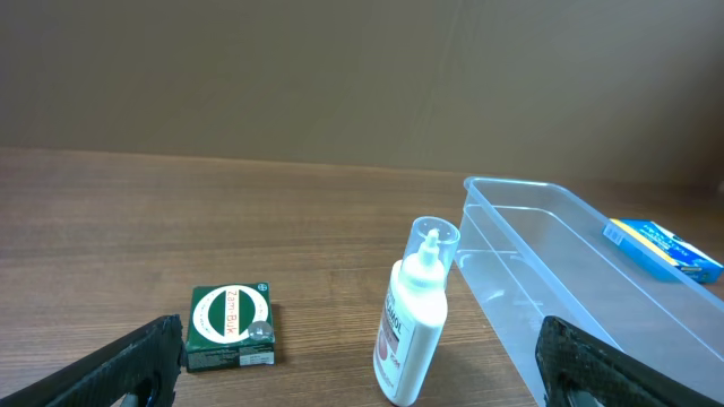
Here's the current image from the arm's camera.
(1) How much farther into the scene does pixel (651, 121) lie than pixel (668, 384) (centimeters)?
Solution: 62 centimeters.
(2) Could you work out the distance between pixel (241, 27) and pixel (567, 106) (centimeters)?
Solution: 54 centimeters.
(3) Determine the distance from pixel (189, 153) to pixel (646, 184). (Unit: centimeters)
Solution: 89 centimeters.
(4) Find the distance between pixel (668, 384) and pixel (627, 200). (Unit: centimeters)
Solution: 77 centimeters.
